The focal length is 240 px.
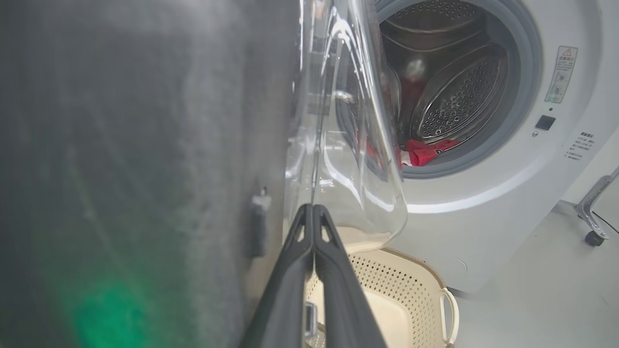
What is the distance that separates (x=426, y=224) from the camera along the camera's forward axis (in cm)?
49.9

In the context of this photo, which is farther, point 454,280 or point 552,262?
point 552,262

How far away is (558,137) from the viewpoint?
1.164 feet

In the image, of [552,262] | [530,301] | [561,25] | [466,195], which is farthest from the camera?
[552,262]

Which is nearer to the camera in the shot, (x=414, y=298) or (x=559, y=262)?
(x=414, y=298)

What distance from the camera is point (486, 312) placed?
0.572 m

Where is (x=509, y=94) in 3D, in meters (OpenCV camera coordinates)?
(0.309, -0.142, 0.355)

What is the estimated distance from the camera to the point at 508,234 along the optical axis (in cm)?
45.8

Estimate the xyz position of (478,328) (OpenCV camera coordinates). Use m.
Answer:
(0.392, 0.333, 0.538)

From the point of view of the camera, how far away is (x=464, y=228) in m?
0.479

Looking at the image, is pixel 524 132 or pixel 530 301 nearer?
pixel 524 132

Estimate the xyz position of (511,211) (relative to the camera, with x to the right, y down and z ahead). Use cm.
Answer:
(37.7, 4.8, 43.2)

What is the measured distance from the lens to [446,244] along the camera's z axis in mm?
513

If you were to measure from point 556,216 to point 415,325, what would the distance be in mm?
970

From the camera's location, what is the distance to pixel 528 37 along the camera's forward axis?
31.2 cm

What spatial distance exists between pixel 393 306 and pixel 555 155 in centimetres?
43.2

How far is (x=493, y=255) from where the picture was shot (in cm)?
49.6

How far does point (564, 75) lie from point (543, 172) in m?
0.152

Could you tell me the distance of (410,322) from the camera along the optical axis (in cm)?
52.2

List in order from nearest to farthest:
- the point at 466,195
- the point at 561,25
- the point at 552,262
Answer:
the point at 561,25, the point at 466,195, the point at 552,262

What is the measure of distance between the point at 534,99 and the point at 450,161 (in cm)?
14.8

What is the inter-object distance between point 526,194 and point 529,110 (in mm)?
146

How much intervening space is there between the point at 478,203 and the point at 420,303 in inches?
9.59
